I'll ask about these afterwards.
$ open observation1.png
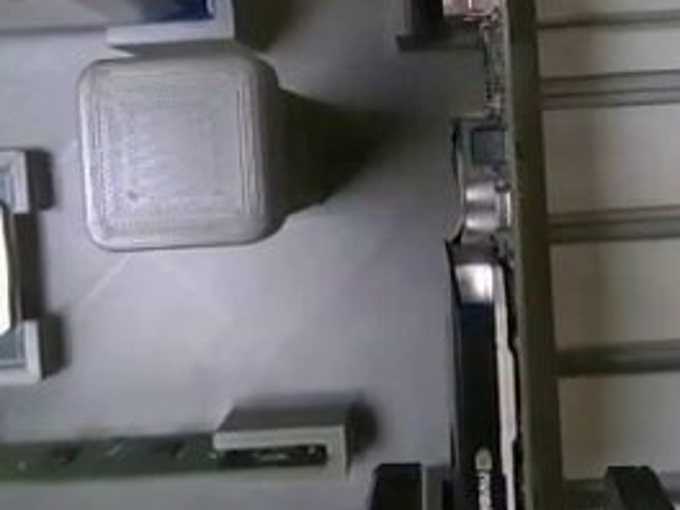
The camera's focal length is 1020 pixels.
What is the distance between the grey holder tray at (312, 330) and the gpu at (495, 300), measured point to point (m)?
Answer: 0.090
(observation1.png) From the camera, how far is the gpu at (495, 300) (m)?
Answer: 0.215
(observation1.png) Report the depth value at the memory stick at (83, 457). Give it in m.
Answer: 0.295
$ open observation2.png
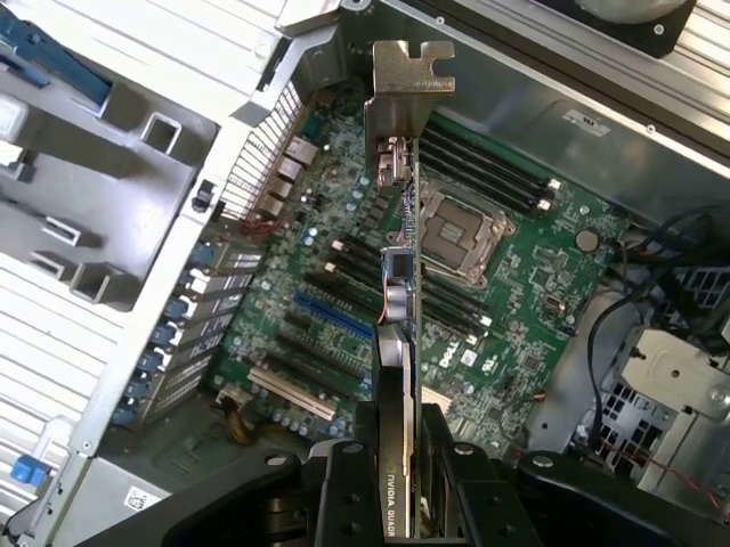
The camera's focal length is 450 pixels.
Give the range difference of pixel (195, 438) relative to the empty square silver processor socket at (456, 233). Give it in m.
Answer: -0.061
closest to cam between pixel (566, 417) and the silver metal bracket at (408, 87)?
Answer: silver metal bracket at (408, 87)
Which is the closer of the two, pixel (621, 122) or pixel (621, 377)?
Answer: pixel (621, 122)
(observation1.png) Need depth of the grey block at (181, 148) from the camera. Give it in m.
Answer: 0.153
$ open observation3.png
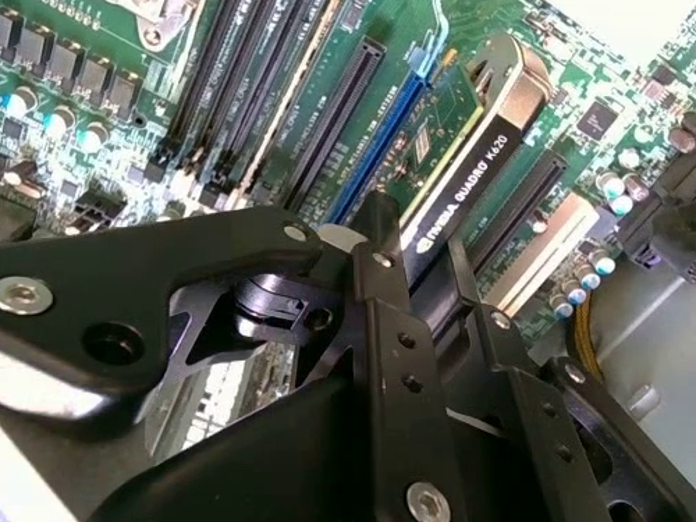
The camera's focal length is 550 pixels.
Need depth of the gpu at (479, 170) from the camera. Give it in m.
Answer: 0.130
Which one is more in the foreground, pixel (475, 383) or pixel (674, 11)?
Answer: pixel (475, 383)
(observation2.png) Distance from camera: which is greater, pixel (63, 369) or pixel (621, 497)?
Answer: pixel (63, 369)
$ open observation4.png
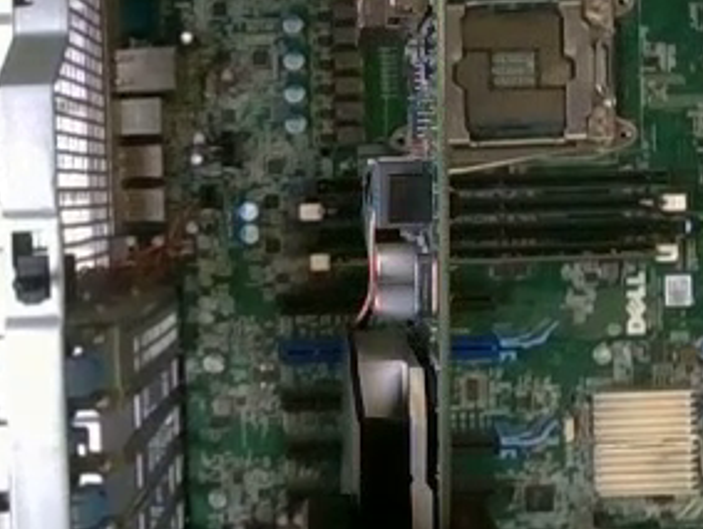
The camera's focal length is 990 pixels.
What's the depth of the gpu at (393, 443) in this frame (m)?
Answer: 0.158
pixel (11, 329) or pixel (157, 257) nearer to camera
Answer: pixel (11, 329)
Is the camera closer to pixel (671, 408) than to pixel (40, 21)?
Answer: No.
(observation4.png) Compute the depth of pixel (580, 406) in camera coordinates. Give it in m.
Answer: 0.419
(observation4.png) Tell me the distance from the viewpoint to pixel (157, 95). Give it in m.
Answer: 0.387
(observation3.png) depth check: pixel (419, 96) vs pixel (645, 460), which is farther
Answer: pixel (419, 96)
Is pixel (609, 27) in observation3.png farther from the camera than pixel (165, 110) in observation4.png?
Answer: No.
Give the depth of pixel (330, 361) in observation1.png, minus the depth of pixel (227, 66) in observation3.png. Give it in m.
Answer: 0.099
